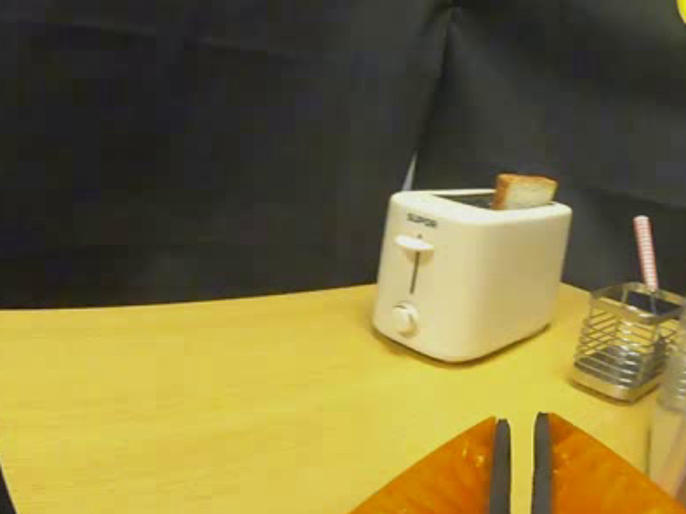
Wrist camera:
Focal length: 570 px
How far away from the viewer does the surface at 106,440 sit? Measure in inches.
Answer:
13.7 inches
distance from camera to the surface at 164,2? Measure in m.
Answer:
0.714 metres
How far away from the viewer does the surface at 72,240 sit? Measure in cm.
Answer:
76.1 centimetres
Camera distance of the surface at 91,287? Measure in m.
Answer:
0.794 metres
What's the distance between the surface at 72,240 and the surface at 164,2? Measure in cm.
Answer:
39.5 centimetres
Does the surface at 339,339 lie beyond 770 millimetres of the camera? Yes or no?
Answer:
No
